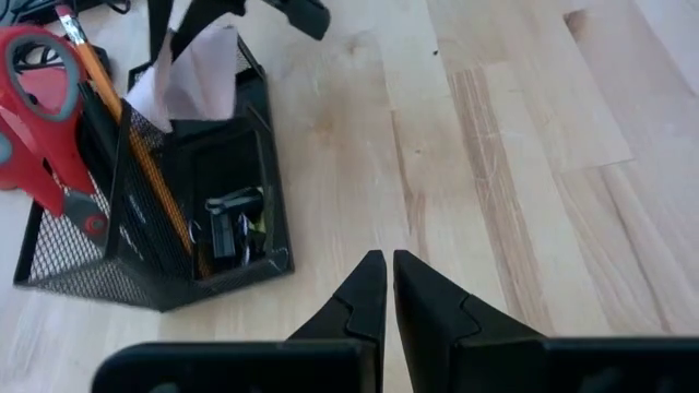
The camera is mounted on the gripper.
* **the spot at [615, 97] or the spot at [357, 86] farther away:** the spot at [357, 86]
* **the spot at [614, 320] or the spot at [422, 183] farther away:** the spot at [422, 183]
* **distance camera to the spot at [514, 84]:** 10.0 inches
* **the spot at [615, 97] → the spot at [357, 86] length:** 7.2 inches
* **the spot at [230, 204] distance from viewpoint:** 9.9 inches
